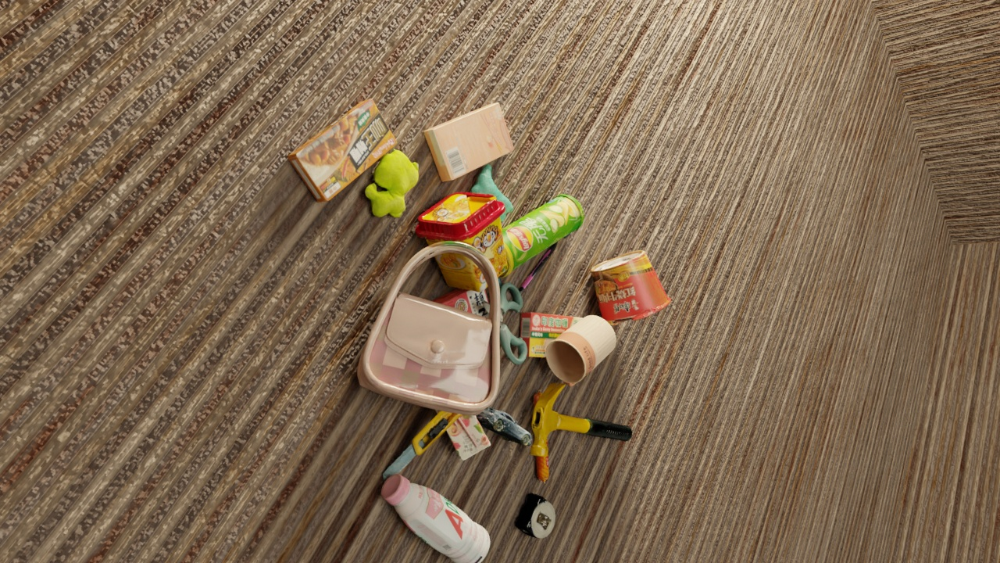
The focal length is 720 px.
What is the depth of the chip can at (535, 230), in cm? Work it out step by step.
Opposite edges: (495, 264), (582, 206)
Actual size across the line of sight ≈ 17.7 cm
Size in pixels = √((582 - 495)² + (264 - 206)²) = 105 px
Depth = focal length · actual size / size in pixels = 720 · 17.7 / 105 = 121.4 cm
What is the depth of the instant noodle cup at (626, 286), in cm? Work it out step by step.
Opposite edges: (597, 301), (660, 280)
Actual size across the line of sight ≈ 12.6 cm
Size in pixels = √((660 - 597)² + (301 - 280)²) = 66 px
Depth = focal length · actual size / size in pixels = 720 · 12.6 / 66 = 137.5 cm
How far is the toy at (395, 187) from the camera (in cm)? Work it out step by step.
Opposite edges: (404, 154), (375, 216)
Actual size across the line of sight ≈ 10.1 cm
Size in pixels = √((404 - 375)² + (216 - 154)²) = 68 px
Depth = focal length · actual size / size in pixels = 720 · 10.1 / 68 = 106.9 cm
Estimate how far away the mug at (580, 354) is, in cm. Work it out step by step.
Opposite edges: (552, 372), (610, 324)
Actual size across the line of sight ≈ 13.2 cm
Size in pixels = √((610 - 552)² + (372 - 324)²) = 75 px
Depth = focal length · actual size / size in pixels = 720 · 13.2 / 75 = 126.7 cm
